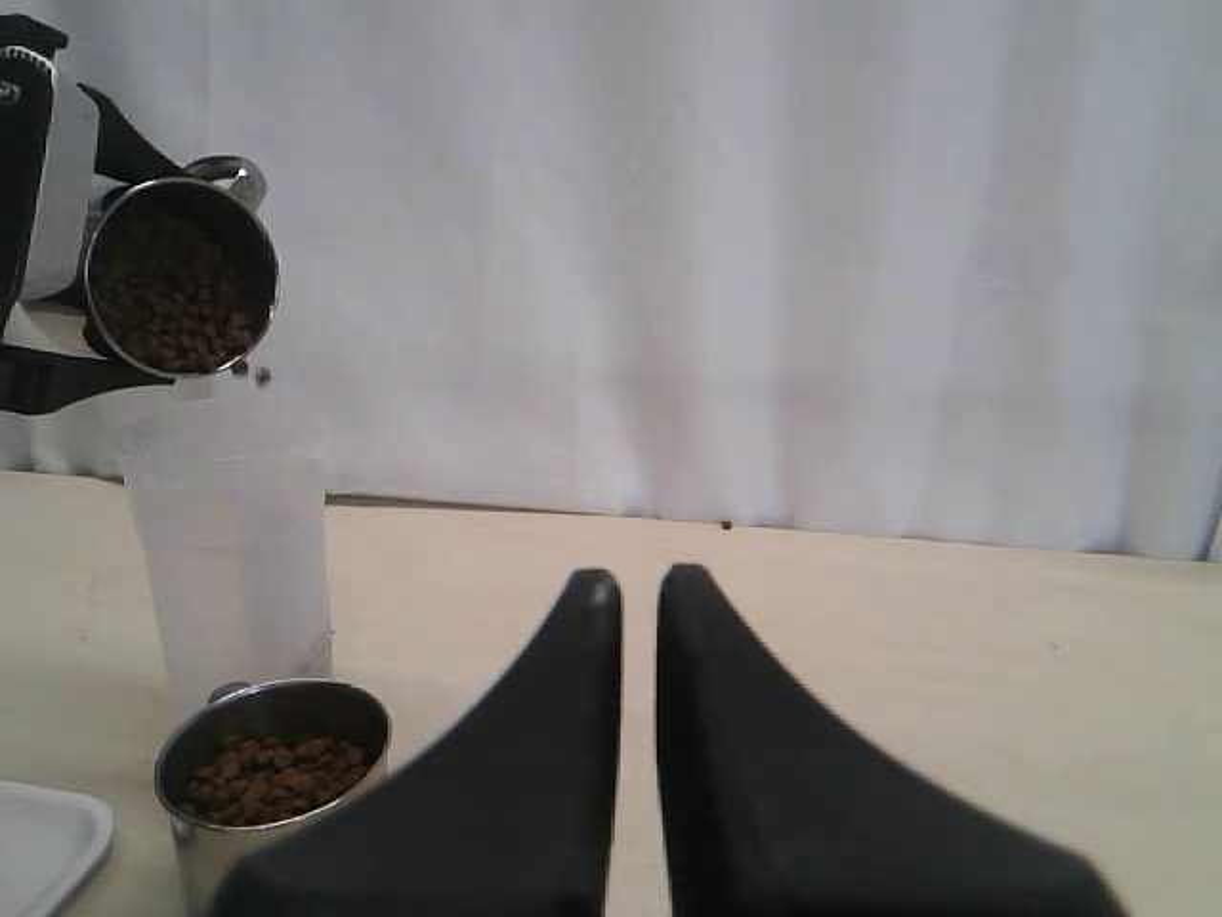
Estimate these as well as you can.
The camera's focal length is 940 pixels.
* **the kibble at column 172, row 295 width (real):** 4.6 cm
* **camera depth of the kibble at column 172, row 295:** 31.3 cm
